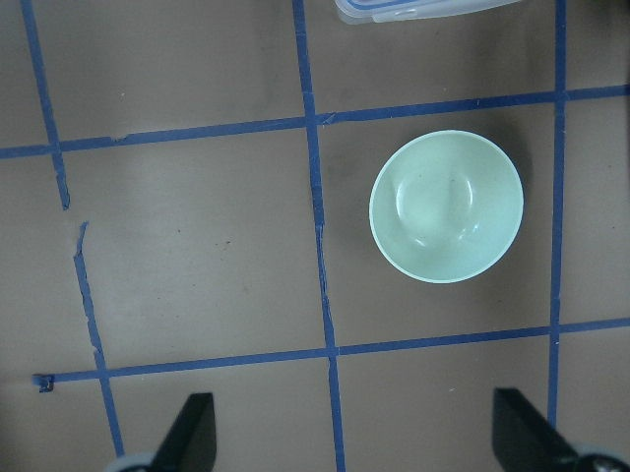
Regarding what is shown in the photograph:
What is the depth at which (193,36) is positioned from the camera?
42.0 centimetres

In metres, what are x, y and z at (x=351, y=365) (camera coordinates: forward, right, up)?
(0.495, 0.038, -0.140)

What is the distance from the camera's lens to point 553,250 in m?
0.470

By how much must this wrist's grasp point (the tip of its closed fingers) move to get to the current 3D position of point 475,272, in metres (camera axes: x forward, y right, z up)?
(0.256, 0.133, 0.024)

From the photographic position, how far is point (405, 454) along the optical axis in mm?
521

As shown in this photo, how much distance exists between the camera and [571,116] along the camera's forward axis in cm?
44.0

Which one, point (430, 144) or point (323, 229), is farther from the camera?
point (323, 229)

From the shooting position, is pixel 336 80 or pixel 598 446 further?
pixel 598 446

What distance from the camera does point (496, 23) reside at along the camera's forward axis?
1.379 feet

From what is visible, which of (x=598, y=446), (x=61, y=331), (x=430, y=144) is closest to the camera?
(x=430, y=144)

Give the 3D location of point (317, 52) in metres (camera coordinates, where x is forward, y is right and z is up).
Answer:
(0.424, 0.000, 0.170)

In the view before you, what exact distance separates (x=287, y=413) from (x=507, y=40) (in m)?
0.440

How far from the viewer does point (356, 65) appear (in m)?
0.428

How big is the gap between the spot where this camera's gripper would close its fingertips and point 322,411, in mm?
373

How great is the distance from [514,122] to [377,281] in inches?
8.08

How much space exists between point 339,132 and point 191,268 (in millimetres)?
203

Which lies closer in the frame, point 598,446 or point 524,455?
point 524,455

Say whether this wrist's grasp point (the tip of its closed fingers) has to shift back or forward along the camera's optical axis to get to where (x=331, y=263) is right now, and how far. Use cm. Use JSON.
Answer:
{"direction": "forward", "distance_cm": 31.0}

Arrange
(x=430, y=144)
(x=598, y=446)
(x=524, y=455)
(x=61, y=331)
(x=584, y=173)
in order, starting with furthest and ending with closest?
(x=598, y=446)
(x=61, y=331)
(x=584, y=173)
(x=430, y=144)
(x=524, y=455)

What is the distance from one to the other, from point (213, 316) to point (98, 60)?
0.886 ft

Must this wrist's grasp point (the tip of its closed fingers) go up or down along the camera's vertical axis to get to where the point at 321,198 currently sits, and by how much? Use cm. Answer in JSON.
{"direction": "up", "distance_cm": 9.5}

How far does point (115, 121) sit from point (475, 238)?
1.188 feet

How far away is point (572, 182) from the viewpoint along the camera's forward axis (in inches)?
17.90

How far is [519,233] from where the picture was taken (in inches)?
18.36

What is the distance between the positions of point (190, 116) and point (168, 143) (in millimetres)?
33

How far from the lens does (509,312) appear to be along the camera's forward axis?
485 millimetres

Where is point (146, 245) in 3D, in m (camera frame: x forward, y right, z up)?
(0.463, -0.173, -0.009)
